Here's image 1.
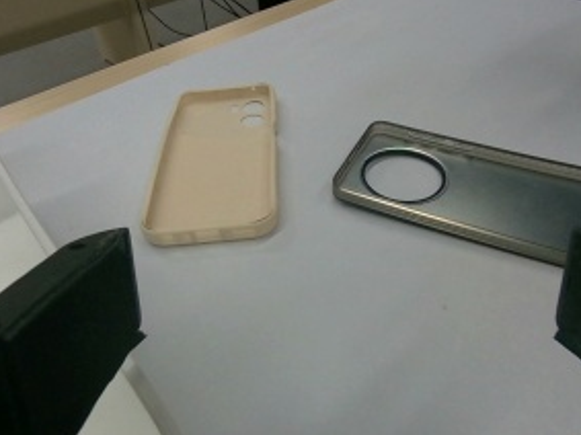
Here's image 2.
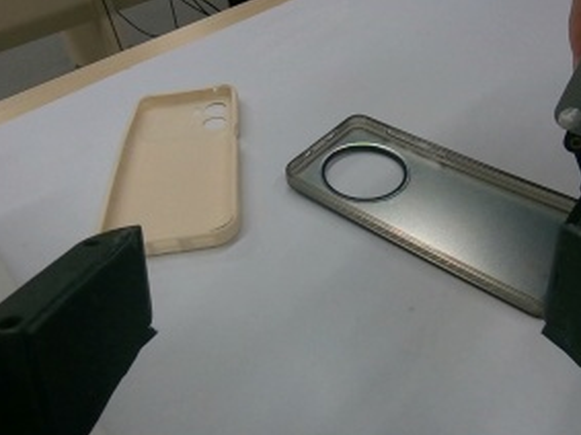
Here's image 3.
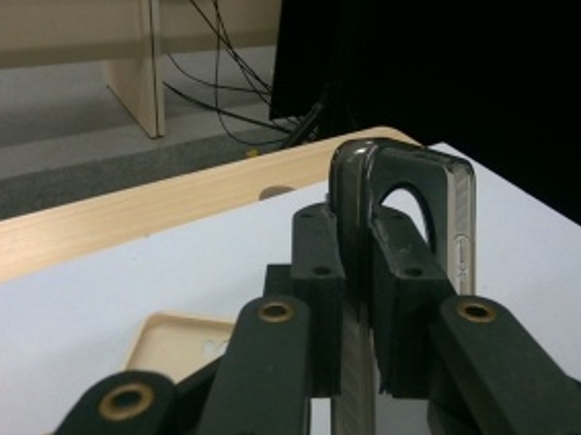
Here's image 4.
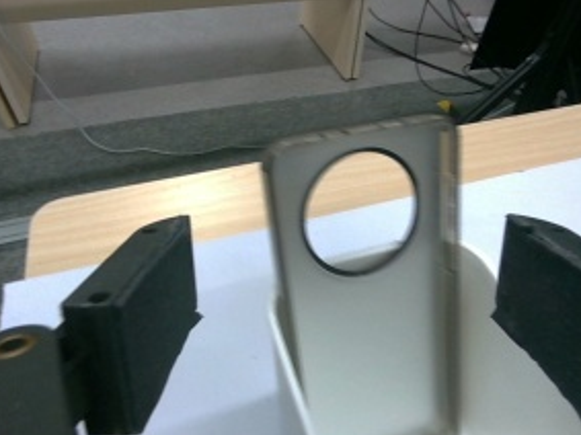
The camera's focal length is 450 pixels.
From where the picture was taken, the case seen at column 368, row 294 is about 7 in away.
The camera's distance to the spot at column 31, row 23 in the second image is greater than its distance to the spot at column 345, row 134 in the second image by 45 in.
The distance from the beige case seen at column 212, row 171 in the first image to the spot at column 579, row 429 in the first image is 10 in.
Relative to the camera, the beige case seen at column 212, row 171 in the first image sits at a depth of 12 in.
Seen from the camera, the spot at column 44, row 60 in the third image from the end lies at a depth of 86 in.
